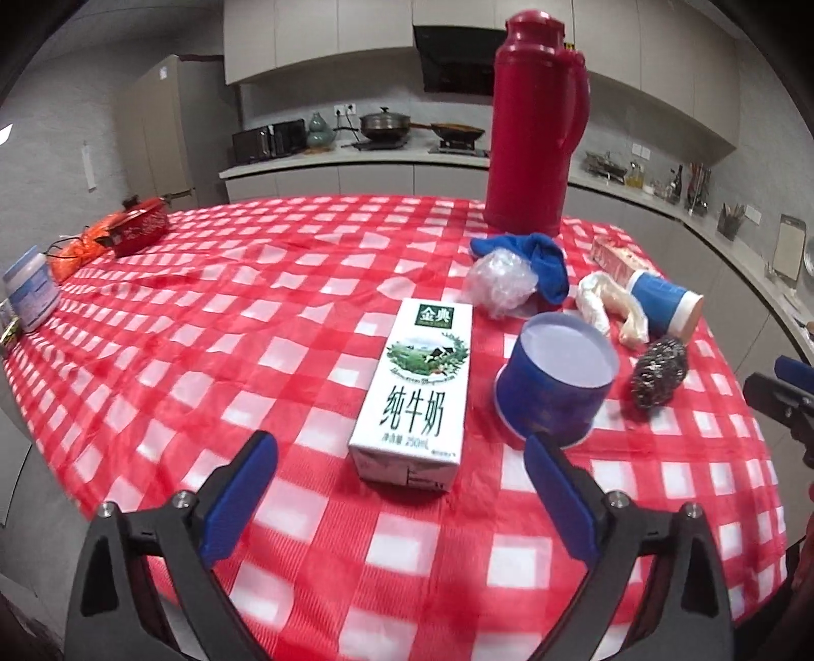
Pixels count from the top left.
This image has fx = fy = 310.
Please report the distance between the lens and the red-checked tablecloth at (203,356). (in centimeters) 23.7 cm.
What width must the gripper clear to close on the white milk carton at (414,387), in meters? 0.051 m.
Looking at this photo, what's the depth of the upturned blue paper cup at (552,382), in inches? 6.0 in.
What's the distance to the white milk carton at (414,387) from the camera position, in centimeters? 16.6 cm.
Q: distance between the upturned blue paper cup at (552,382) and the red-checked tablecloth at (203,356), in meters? 0.269 m.
